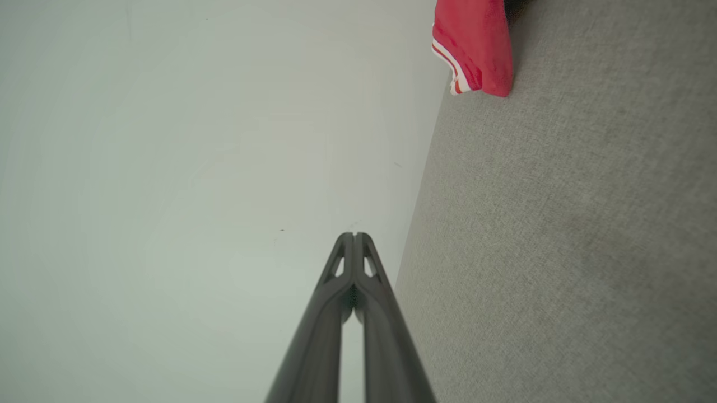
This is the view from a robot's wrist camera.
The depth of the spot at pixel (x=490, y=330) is 22.2 cm.
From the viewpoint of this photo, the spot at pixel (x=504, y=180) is 21.5 cm away.
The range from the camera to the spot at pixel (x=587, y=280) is 14.0 cm.
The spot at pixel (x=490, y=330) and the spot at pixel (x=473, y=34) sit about 22.6 cm from each other.
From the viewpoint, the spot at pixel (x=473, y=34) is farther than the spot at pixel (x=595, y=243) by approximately 5.8 cm.
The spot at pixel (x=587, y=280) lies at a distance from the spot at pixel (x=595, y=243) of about 2.0 cm.
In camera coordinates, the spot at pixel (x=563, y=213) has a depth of 15.7 cm.
